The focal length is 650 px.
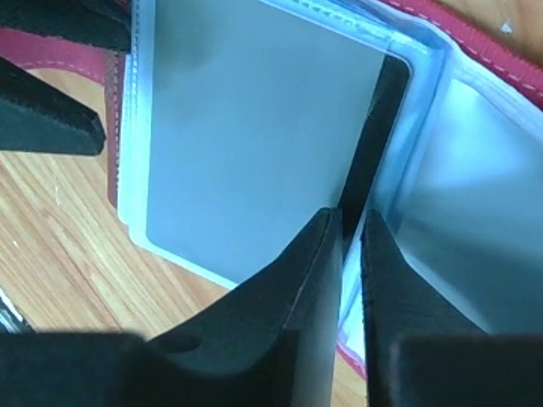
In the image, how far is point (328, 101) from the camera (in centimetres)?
13.1

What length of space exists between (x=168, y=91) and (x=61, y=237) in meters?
0.115

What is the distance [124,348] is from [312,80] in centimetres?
9.6

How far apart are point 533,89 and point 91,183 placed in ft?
0.490

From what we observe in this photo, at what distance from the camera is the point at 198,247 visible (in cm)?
17.9

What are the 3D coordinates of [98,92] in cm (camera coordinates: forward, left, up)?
(18.7, 4.7, 3.1)

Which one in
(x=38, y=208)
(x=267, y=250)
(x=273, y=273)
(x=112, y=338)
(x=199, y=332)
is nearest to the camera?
(x=112, y=338)

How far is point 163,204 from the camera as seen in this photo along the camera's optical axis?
0.175 metres

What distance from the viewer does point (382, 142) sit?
0.129m

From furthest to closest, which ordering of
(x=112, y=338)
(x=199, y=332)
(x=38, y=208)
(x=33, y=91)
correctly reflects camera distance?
(x=38, y=208), (x=33, y=91), (x=199, y=332), (x=112, y=338)

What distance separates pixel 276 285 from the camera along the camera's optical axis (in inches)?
3.89

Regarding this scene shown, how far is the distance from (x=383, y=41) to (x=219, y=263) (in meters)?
0.085

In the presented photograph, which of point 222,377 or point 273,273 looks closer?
point 222,377

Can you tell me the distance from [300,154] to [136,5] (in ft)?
0.153

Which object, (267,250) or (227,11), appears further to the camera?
(267,250)

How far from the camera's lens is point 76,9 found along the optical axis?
13.9 cm

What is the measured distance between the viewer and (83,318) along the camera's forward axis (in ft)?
0.896

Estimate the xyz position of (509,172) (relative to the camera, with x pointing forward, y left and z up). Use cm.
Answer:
(11.7, -4.5, 0.6)

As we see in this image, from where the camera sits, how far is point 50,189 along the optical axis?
0.232m

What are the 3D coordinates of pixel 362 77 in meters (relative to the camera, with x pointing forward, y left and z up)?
(0.123, -0.018, 0.024)

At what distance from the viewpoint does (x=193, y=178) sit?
0.538 feet

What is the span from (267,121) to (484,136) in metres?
0.048

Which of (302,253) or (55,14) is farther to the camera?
(55,14)
